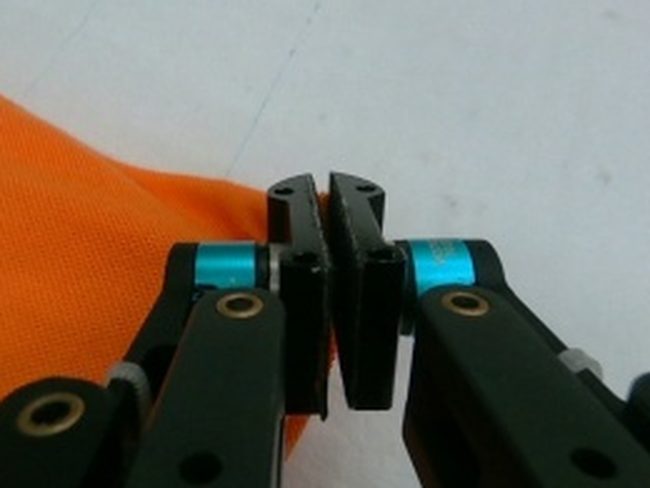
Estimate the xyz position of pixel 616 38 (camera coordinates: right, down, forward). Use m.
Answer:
(0.093, -0.066, 0.185)

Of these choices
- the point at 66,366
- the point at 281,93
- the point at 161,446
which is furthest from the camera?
the point at 281,93

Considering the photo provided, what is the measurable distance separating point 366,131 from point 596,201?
67mm

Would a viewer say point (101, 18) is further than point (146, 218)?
Yes

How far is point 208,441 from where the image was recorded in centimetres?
5.2

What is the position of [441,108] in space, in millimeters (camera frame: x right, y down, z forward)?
(35, -41, 169)

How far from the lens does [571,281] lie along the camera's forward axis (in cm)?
14.7

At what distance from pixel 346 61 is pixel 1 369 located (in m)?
0.131

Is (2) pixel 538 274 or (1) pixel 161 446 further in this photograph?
(2) pixel 538 274

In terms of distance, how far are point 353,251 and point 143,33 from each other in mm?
130

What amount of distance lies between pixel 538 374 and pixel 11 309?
10.7cm

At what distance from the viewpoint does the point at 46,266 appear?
0.118 meters

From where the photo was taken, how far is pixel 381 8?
18.6cm

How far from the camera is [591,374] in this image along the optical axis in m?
0.071

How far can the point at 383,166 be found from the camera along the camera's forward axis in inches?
6.25

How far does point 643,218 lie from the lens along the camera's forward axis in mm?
156

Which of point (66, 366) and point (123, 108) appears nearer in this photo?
point (66, 366)

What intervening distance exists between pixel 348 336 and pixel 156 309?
3.2 cm

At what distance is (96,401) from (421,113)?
134 mm

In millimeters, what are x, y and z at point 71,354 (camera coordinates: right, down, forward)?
(-55, 24, 113)

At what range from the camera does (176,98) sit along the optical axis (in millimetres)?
166

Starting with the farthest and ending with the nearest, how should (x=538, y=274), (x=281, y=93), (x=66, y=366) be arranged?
1. (x=281, y=93)
2. (x=538, y=274)
3. (x=66, y=366)

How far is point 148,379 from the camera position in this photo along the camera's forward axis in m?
0.071
